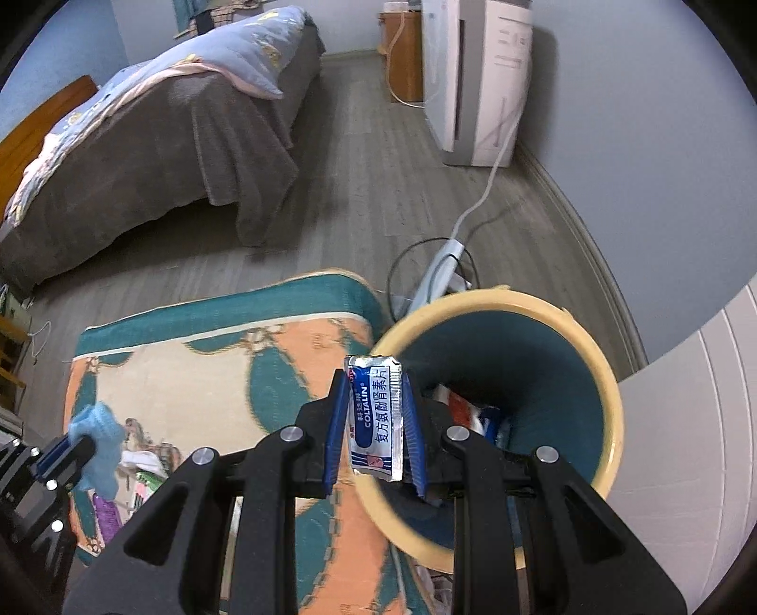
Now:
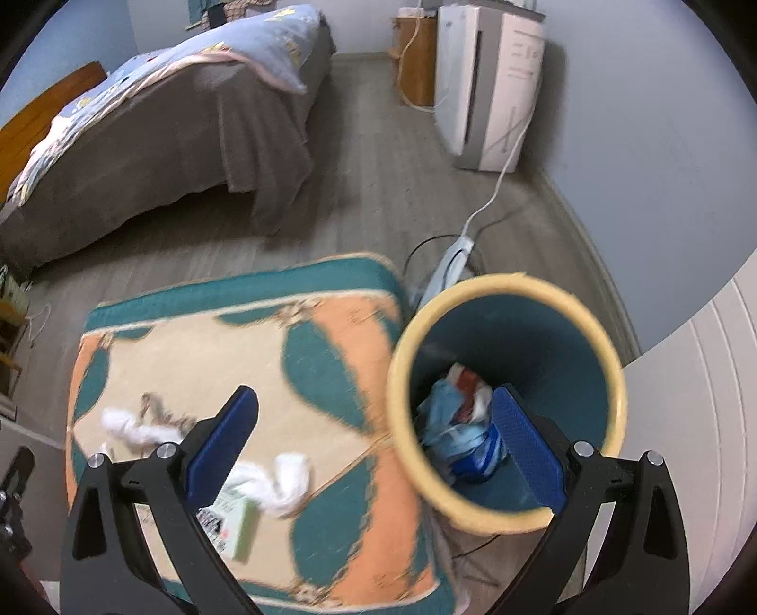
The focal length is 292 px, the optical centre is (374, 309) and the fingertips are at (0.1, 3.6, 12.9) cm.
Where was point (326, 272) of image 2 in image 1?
[292, 293]
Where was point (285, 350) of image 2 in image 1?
[251, 378]
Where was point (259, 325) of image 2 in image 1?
[226, 351]
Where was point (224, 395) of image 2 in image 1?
[196, 423]
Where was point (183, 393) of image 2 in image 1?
[161, 420]
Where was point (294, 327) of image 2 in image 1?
[260, 354]
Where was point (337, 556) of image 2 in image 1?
[302, 585]
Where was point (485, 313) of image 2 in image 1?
[468, 331]
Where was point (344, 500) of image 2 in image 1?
[308, 533]
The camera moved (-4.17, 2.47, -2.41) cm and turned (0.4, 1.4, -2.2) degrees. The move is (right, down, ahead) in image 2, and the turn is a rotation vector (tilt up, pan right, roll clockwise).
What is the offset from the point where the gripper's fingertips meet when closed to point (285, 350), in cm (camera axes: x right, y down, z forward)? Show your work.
Same point in image 1: (251, 378)
Lens distortion: too large to triangulate
Estimated depth ≈ 29.1 cm
Right of the camera ≈ -9.3 cm
Down from the camera ≈ 4.2 cm
From the fingertips = (right, down, depth) - fingertips = (-9.3, 4.2, 29.1) - (0.1, 3.6, 12.9) = (-9.4, 0.6, 16.2) cm
Between the fingers? no
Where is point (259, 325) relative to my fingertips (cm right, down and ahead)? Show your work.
Same point in image 1: (226, 351)
Lens distortion: too large to triangulate
Estimated depth ≈ 30.6 cm
Right of the camera ≈ -12.9 cm
Down from the camera ≈ 1.7 cm
From the fingertips = (right, down, depth) - fingertips = (-12.9, 1.7, 30.6) - (0.1, 3.6, 12.9) = (-13.0, -1.9, 17.7) cm
Between the fingers? no
